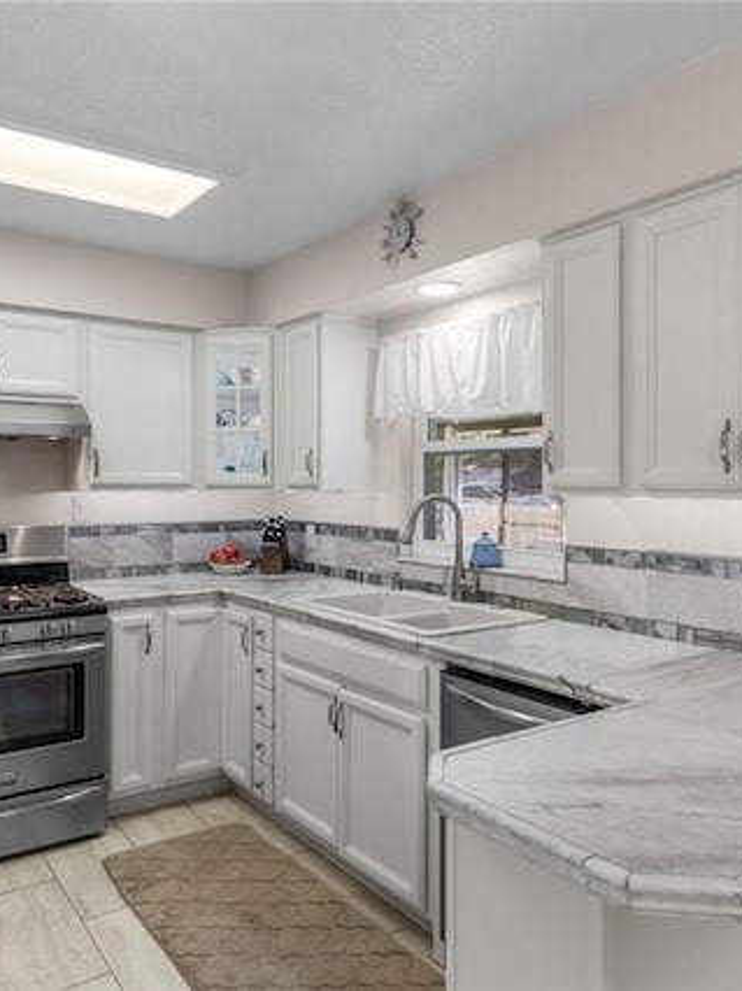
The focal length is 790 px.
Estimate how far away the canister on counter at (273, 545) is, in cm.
413.7
